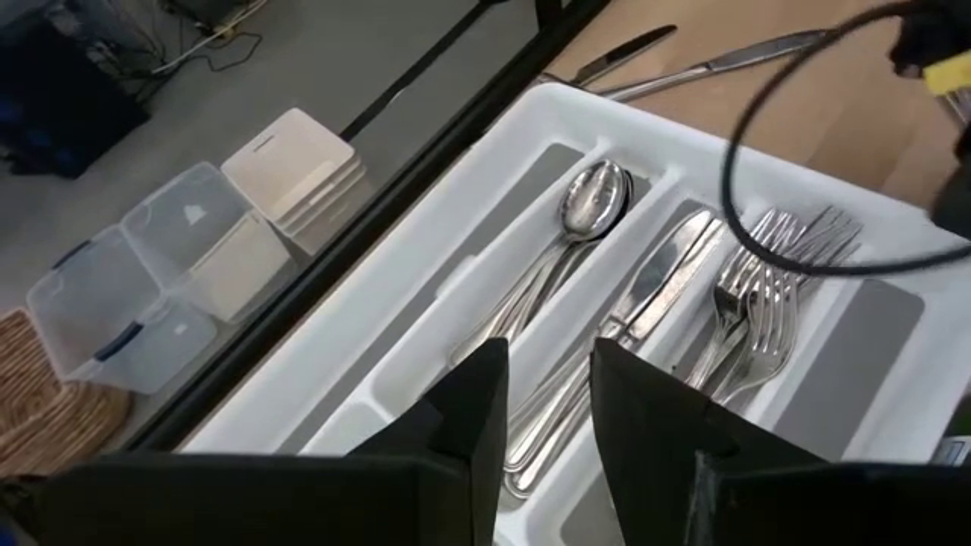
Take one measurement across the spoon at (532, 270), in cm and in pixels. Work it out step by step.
Actual size: about 17.5 cm
Edges: (452, 362), (622, 170)
Apparent size = sqrt((622 - 452)^2 + (362 - 170)^2) = 256 px
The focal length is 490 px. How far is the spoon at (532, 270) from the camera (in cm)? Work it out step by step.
Distance = focal length * actual size / apparent size = 490 * 17.5 / 256 = 33.5 cm
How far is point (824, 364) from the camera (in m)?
0.276
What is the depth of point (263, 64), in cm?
235.5
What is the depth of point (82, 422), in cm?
128.9
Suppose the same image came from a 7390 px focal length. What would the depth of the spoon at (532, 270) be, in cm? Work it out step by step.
Distance = focal length * actual size / apparent size = 7390 * 17.5 / 256 = 505.2 cm
